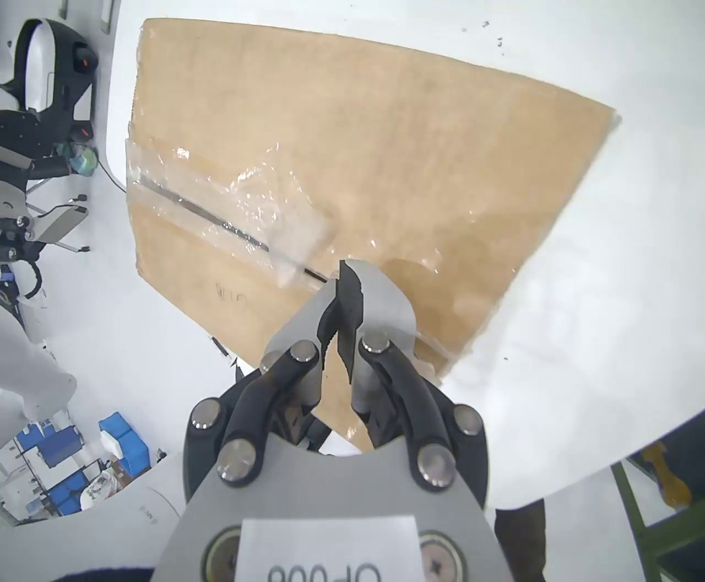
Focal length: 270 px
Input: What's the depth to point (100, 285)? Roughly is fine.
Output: 2.11 meters
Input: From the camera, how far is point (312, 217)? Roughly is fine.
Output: 0.16 meters
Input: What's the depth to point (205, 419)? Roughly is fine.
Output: 0.07 meters
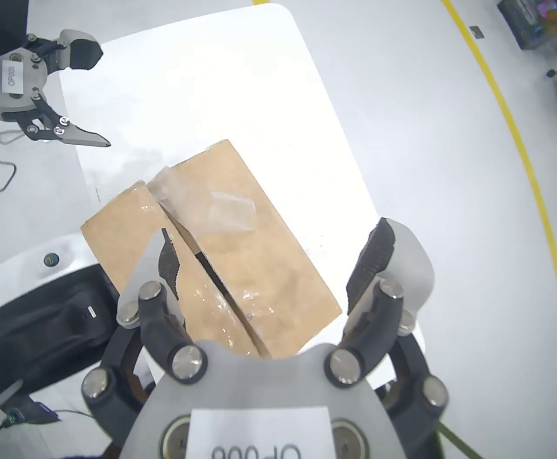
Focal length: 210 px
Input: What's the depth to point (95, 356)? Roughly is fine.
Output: 0.67 meters
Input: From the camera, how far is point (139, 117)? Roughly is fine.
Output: 0.45 meters
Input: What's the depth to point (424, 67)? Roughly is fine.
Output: 1.22 meters
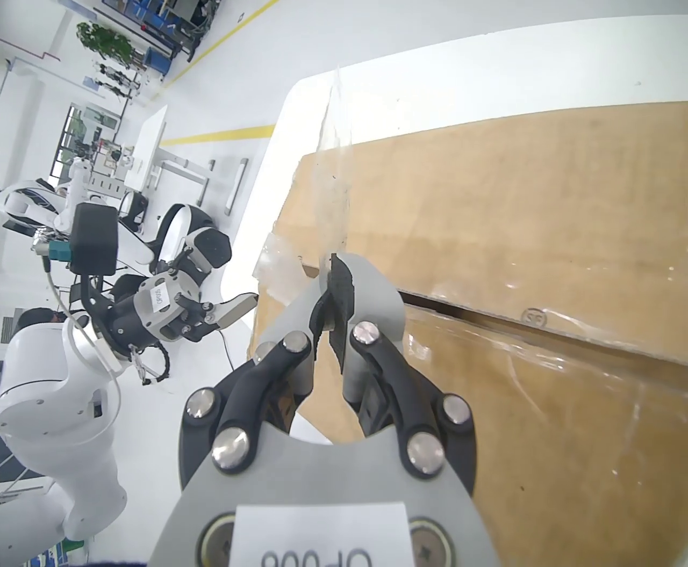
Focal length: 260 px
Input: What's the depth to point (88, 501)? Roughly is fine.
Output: 0.33 meters
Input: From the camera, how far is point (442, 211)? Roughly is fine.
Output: 0.16 meters
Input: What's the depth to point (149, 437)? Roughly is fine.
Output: 2.25 meters
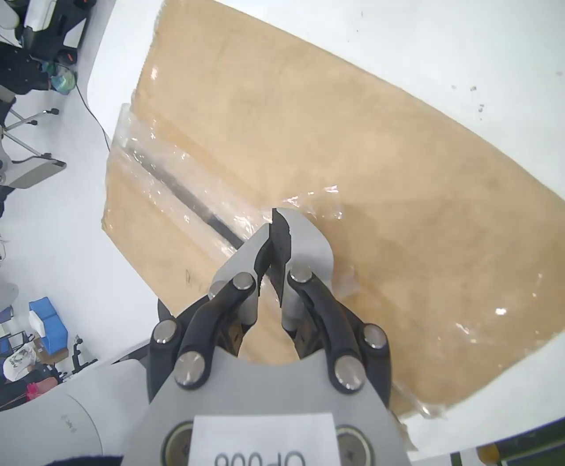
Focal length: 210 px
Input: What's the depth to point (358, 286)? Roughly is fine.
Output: 0.11 meters
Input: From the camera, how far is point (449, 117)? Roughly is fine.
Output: 0.08 meters
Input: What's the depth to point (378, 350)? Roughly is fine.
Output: 0.06 meters
